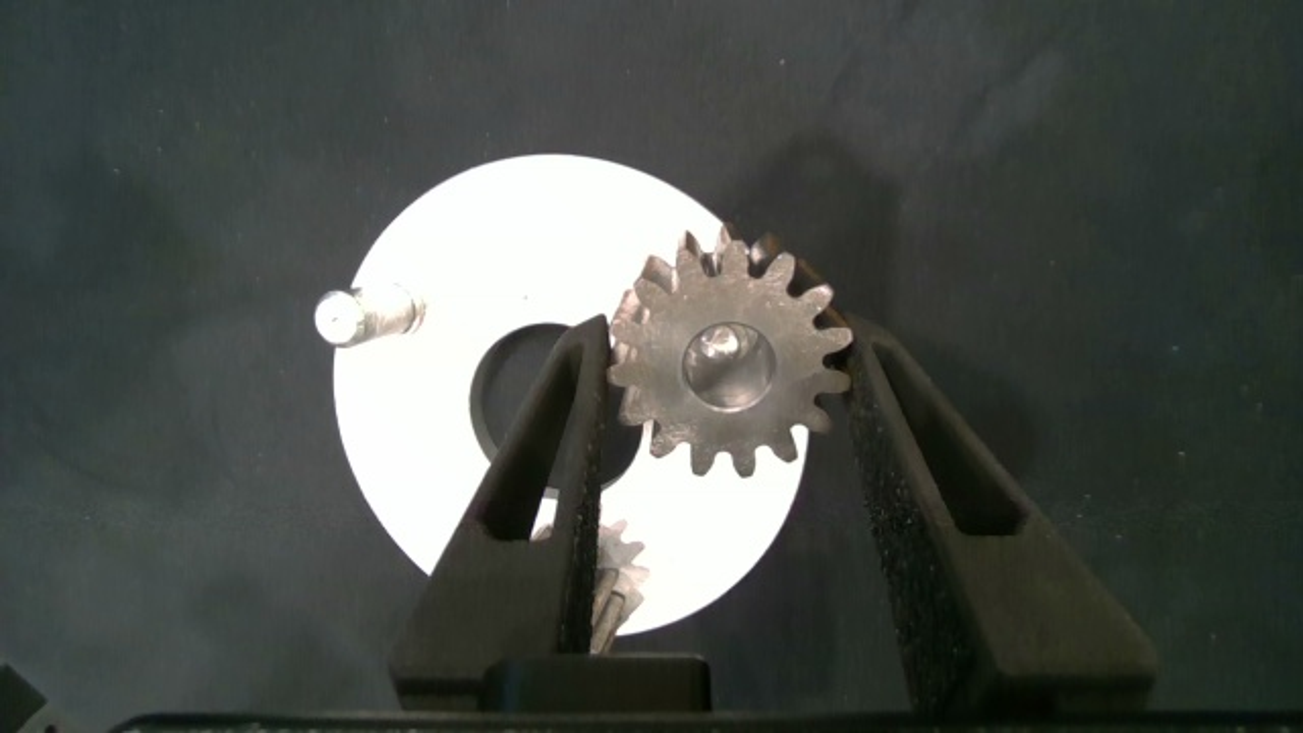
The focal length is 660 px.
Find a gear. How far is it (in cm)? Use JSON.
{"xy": [721, 373], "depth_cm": 11.3}
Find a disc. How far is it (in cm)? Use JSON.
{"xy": [518, 247], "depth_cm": 17.8}
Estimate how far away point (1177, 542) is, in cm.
16.5
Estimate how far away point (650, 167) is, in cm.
17.2
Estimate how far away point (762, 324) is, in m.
0.105
